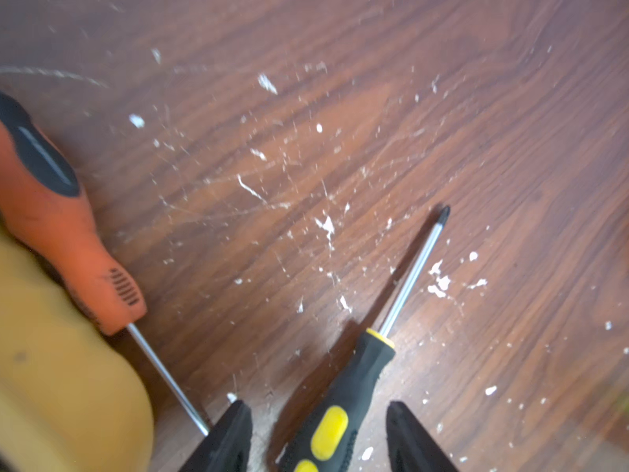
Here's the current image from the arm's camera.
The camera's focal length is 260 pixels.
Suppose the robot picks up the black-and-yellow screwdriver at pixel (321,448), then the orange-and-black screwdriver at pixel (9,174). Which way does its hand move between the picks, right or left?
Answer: left
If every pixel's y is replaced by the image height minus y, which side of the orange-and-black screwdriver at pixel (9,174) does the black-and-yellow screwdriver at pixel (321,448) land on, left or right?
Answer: right
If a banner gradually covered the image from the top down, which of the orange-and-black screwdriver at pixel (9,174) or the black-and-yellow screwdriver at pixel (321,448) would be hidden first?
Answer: the orange-and-black screwdriver
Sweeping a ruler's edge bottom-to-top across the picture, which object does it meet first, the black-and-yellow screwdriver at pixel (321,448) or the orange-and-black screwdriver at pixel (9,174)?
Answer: the black-and-yellow screwdriver
